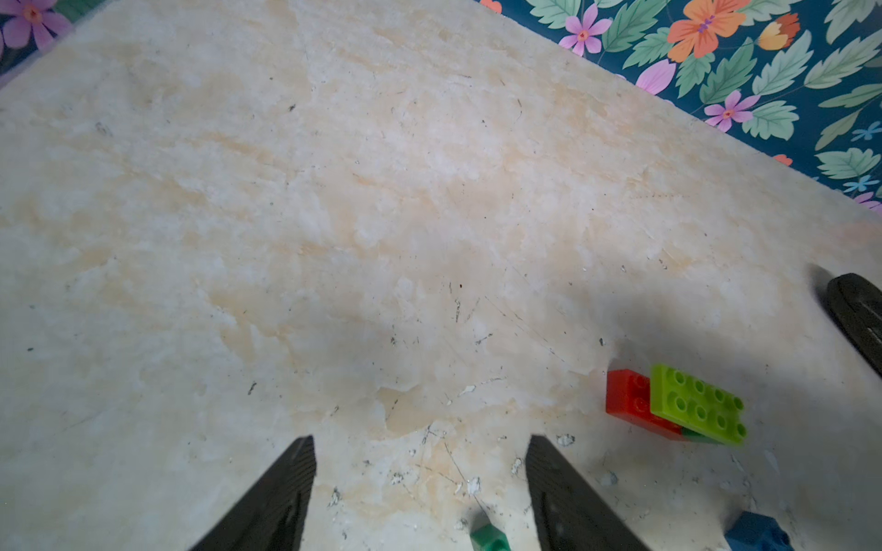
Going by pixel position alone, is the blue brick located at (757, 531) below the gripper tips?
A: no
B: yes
B
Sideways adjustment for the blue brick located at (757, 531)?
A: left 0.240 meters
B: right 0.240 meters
B
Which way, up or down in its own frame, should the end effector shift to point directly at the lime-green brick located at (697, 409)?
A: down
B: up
A
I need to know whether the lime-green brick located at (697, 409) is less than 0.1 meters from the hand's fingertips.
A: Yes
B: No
B
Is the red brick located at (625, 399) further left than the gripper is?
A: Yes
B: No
B
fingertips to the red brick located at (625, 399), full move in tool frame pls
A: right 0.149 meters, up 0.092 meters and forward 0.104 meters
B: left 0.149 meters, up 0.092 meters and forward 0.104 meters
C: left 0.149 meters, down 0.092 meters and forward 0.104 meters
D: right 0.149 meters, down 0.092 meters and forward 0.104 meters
D
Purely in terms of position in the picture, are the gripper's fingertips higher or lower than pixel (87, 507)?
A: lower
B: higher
B
